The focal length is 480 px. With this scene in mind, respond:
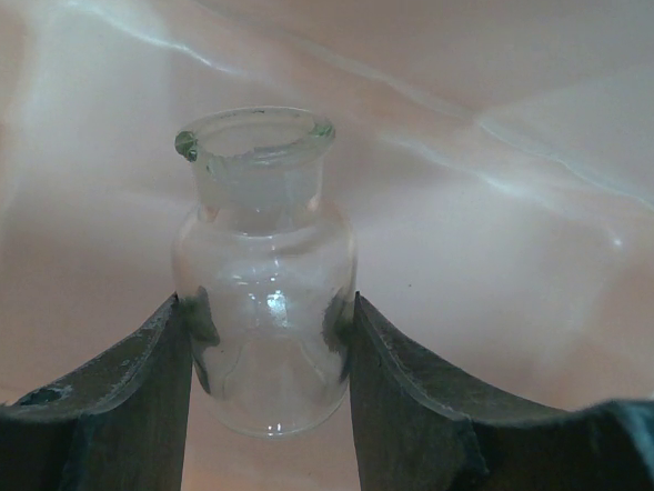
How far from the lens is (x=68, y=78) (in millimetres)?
174

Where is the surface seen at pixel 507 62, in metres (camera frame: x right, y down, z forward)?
(0.073, -0.074, 0.202)

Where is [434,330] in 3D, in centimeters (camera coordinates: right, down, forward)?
(5.0, 4.0, 23.0)

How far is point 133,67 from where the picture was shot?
0.17 meters

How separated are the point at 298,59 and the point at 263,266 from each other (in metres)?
0.09

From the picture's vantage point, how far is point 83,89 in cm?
17.6

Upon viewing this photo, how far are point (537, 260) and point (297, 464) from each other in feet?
0.50

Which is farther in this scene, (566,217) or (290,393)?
(566,217)

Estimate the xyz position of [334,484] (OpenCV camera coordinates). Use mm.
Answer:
(3, 122, 244)

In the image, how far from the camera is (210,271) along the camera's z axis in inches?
4.86

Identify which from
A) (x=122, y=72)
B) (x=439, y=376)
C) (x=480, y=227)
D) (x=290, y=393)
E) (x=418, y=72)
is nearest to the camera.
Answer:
(x=439, y=376)

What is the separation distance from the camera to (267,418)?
13.5 centimetres

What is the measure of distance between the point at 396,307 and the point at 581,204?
0.09 meters

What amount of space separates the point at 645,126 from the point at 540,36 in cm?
6.4

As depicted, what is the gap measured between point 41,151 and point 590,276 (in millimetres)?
248

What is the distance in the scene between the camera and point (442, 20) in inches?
7.60

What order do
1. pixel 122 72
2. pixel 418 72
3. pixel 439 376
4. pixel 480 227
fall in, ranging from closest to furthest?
1. pixel 439 376
2. pixel 122 72
3. pixel 418 72
4. pixel 480 227

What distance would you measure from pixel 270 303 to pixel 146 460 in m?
0.05

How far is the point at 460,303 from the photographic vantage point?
0.750 feet

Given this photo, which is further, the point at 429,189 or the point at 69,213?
the point at 429,189

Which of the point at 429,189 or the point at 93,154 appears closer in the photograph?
the point at 93,154

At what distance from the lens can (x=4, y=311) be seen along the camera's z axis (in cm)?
19.4

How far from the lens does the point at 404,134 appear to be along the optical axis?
203 mm
